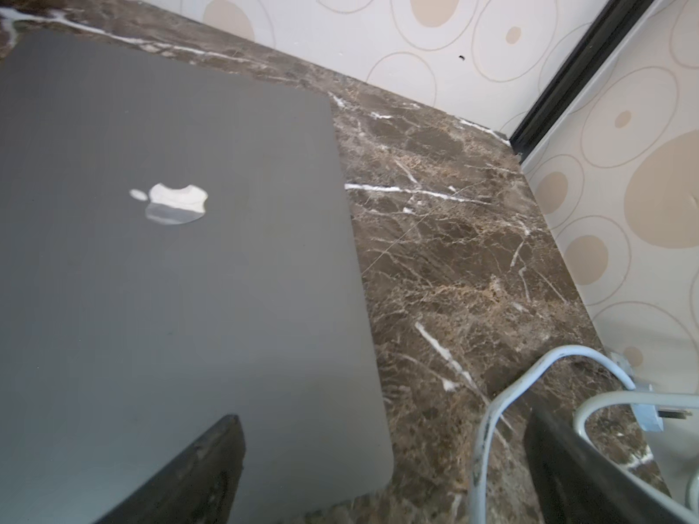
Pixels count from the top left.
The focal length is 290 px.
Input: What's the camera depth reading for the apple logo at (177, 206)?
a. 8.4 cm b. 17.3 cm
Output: b. 17.3 cm
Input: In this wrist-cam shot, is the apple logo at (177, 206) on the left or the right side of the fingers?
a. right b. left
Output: b. left
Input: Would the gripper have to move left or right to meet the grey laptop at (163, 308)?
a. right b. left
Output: b. left
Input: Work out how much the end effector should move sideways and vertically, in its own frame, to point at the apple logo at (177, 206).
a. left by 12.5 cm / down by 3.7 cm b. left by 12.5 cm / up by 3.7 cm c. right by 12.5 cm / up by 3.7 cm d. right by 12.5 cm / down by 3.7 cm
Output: b. left by 12.5 cm / up by 3.7 cm
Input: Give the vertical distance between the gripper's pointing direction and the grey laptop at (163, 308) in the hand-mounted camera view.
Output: up by 0.5 cm
